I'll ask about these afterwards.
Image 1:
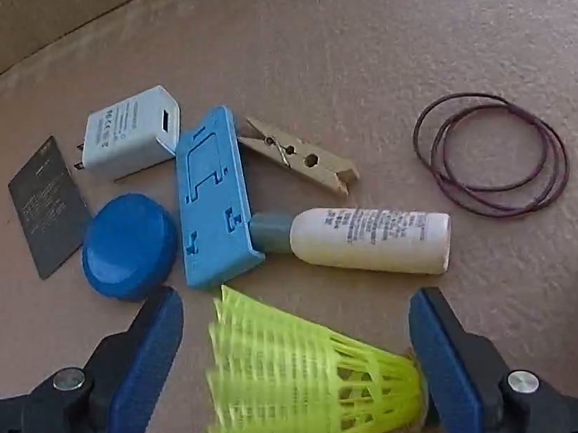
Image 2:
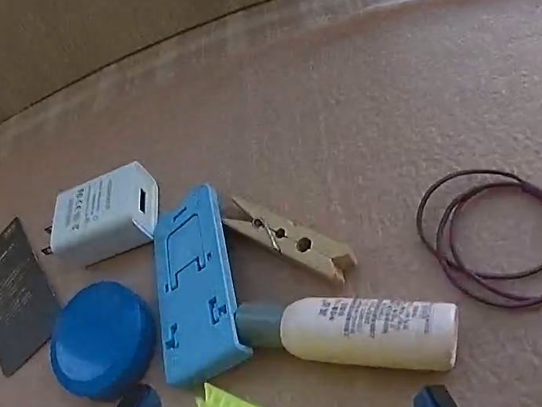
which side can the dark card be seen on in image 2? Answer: left
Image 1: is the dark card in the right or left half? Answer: left
